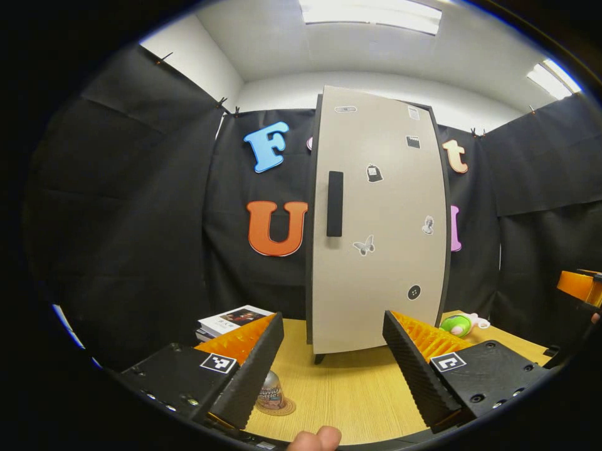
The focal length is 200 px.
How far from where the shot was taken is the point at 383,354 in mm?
487

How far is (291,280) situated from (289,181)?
53.3 cm

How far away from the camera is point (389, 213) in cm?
38.8

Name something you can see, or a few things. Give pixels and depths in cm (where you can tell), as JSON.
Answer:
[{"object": "green plush toy", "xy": [461, 323], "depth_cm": 41.1}, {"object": "cabinet door", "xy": [377, 218], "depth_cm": 38.4}, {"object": "coaster", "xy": [284, 411]}]

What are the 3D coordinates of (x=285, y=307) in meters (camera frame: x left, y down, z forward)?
(0.087, 0.424, 0.854)

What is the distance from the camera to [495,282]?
695 millimetres

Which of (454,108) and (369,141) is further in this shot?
(454,108)

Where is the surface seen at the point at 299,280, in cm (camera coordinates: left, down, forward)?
(1.3, 27.4, 85.6)

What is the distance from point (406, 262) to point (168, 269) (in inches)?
36.08

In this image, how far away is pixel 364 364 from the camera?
44.8cm

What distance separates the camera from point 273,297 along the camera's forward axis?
2.847ft

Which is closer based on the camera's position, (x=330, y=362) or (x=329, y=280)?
(x=329, y=280)

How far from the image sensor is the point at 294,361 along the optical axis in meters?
0.490

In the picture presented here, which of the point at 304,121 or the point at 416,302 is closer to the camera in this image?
the point at 416,302

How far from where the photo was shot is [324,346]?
1.134ft

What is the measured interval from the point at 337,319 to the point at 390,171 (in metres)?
0.376

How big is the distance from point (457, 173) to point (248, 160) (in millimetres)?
1227

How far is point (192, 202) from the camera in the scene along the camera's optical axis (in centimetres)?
87.1
